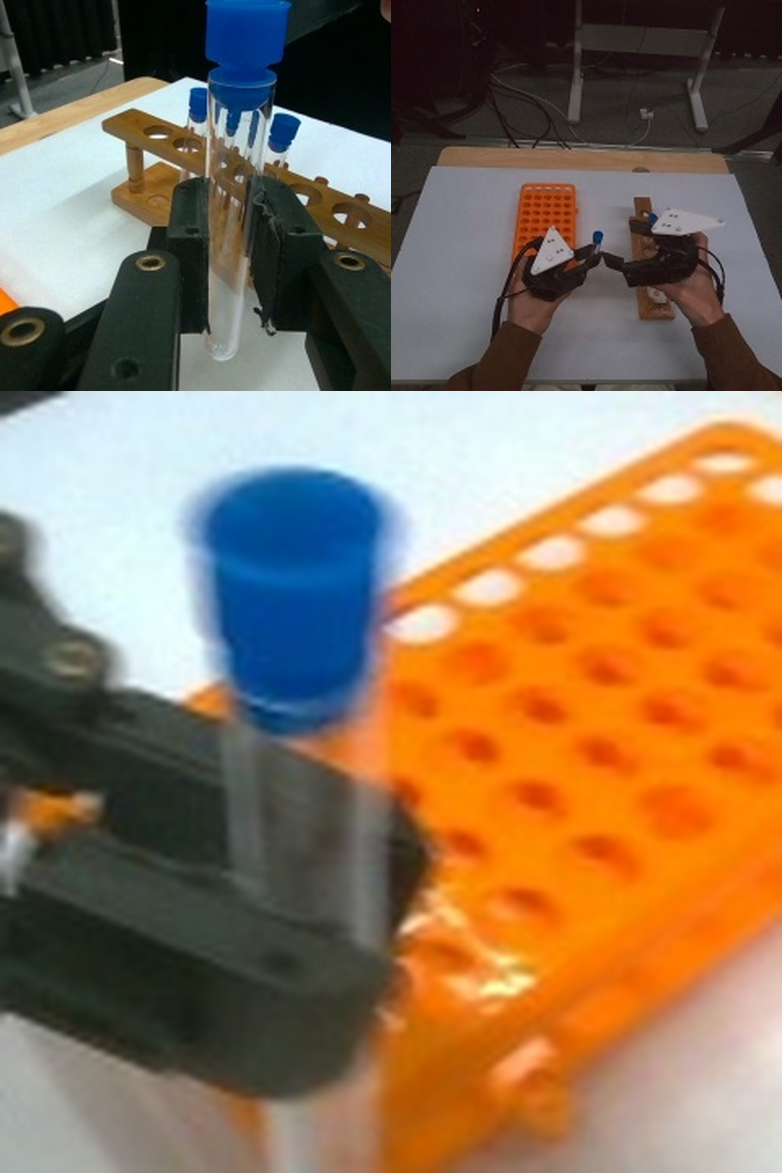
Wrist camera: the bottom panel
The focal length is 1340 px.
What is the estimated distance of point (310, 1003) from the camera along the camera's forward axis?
0.433 feet

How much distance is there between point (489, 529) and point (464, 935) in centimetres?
21.5

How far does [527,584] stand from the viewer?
0.351 meters

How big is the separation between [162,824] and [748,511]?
0.256m

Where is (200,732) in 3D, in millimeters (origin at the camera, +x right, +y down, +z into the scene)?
(-23, -6, 161)

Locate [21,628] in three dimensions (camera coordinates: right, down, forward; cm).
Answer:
(-4.4, -1.8, 15.9)

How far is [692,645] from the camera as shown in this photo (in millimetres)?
332

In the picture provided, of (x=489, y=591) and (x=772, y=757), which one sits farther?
(x=489, y=591)

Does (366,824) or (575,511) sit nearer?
(366,824)

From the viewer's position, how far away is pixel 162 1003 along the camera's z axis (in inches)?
5.35

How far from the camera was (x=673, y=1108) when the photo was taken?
0.296 meters

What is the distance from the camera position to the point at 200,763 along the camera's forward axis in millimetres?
156

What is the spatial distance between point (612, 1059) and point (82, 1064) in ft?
0.404

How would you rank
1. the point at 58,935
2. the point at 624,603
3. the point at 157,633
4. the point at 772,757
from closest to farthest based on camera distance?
1. the point at 58,935
2. the point at 772,757
3. the point at 624,603
4. the point at 157,633

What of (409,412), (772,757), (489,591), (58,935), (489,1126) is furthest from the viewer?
(409,412)

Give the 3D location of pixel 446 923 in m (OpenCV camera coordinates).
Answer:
(0.011, 0.029, 0.276)

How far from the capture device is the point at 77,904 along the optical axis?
130 mm

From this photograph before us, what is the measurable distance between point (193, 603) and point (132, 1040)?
0.312 m

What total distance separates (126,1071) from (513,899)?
0.103m

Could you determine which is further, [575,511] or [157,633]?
[157,633]

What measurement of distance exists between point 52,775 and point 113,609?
28.9 cm

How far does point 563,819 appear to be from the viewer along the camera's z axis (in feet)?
0.964

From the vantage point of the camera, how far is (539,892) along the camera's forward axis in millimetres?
280
